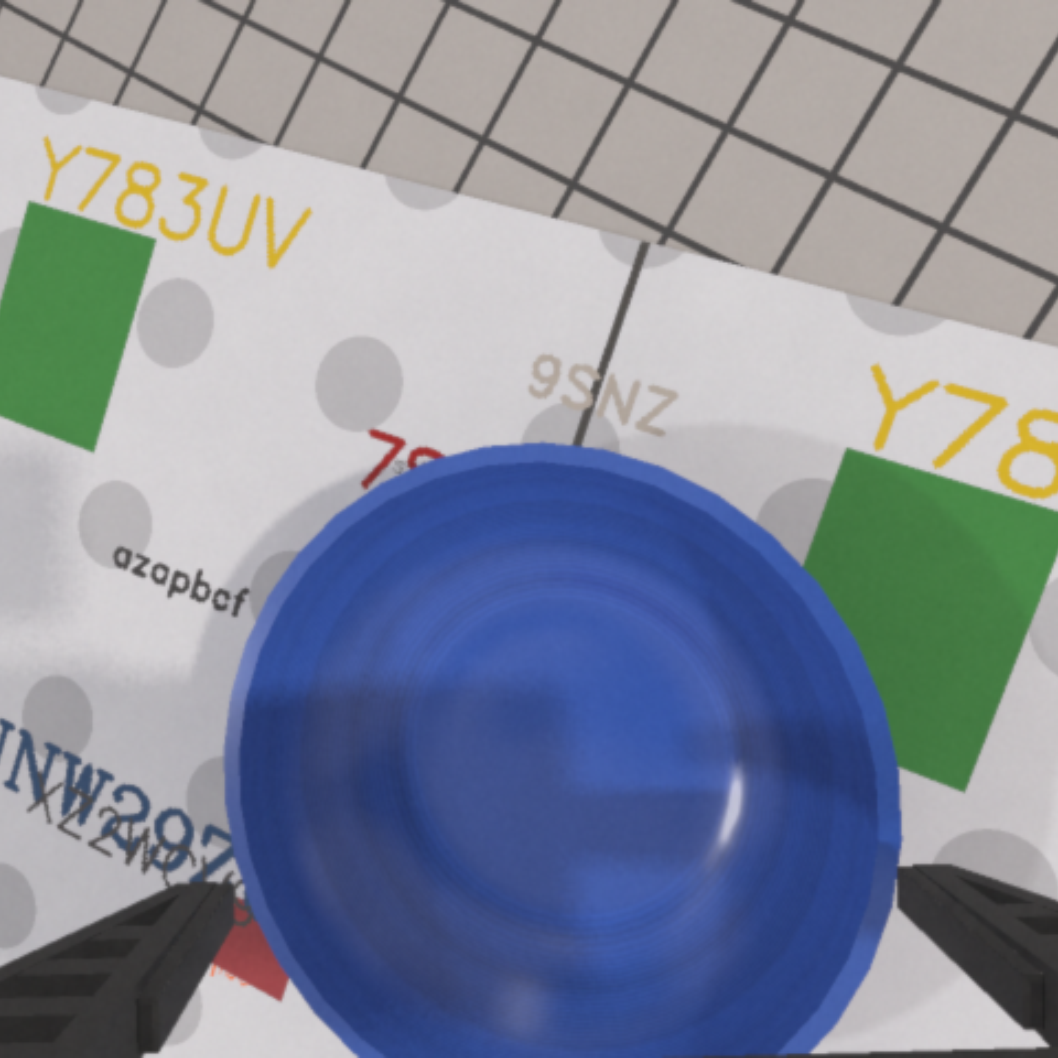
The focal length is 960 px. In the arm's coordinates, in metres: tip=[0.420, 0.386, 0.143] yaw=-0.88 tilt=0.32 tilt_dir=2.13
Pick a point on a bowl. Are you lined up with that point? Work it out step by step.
Bowl: pixel (560, 770)
Going straight down, the gripper lands at: (628, 796)
Error right in the image: about -0.012 m
Error up in the image: about 0.004 m
Image right, in the arm's axes = (cos(yaw), sin(yaw)) = (cos(-0.88), sin(-0.88)) = (0.637, -0.771)
Image up, in the arm's axes = (-sin(yaw), cos(yaw)) = (0.771, 0.637)
Move = error right * image right + error up * image up = -0.012 * (0.637, -0.771) + 0.004 * (0.771, 0.637) = (-0.005, 0.012) m
Target = tip + move = (0.420, 0.386) + (-0.005, 0.012) = (0.415, 0.398) m
Length of the move = sqrt((-0.005)^2 + 0.012^2) = 0.013 m
Lined up (within 0.02 m)? 0.013 < 0.02, so yes
